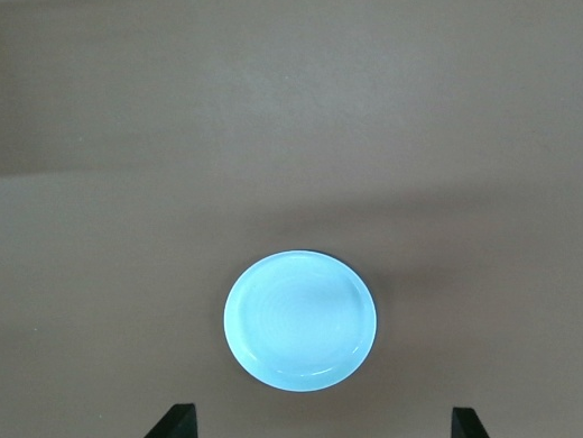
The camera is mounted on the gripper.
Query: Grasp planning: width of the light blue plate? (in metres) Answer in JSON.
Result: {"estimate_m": 0.187}
